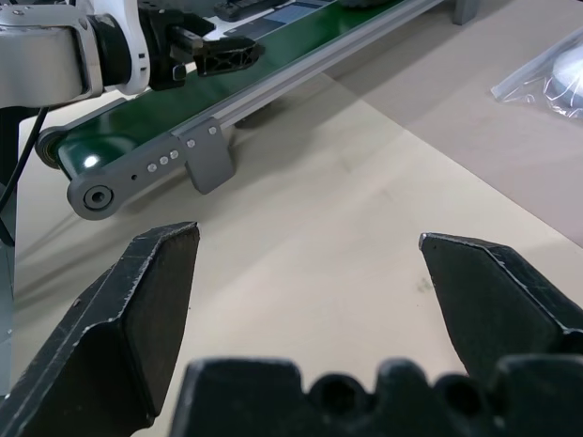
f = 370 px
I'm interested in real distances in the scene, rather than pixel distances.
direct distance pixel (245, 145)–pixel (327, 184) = 0.108 m
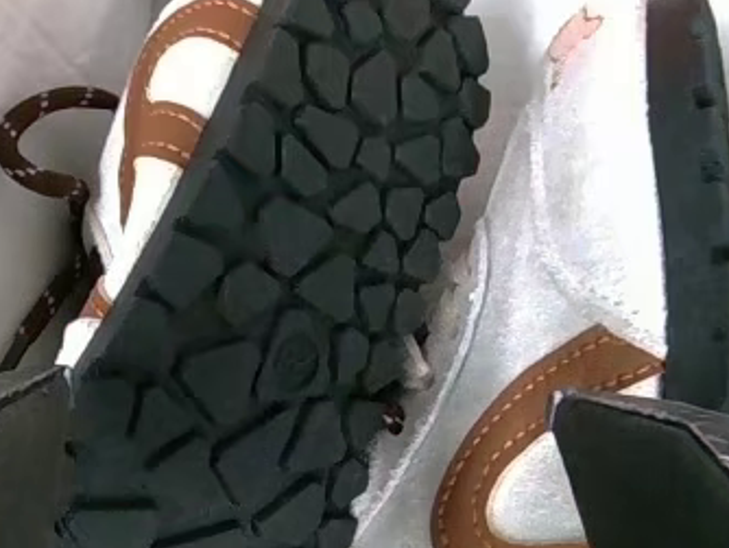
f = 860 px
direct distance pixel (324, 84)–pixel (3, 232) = 0.068 m
